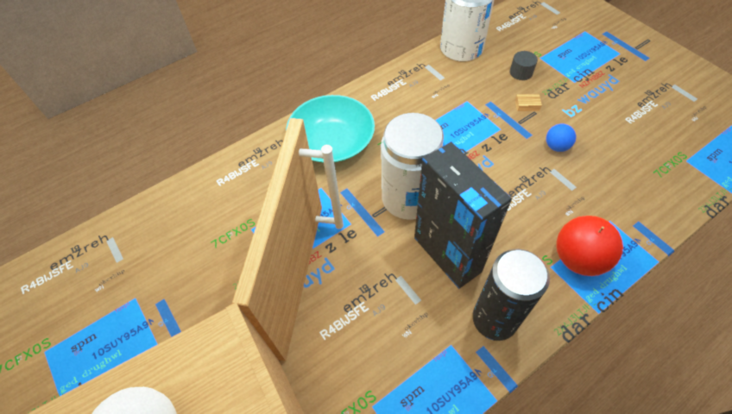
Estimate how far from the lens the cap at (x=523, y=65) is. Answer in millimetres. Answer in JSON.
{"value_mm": 743}
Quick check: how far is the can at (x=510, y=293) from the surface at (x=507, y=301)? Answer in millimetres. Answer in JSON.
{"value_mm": 14}
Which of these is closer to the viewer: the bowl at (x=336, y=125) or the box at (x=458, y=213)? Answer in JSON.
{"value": "box"}
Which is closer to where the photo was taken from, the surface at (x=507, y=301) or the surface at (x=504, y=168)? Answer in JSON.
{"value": "surface at (x=507, y=301)"}
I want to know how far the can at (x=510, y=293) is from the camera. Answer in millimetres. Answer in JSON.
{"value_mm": 434}
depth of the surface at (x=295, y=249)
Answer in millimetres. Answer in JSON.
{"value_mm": 525}
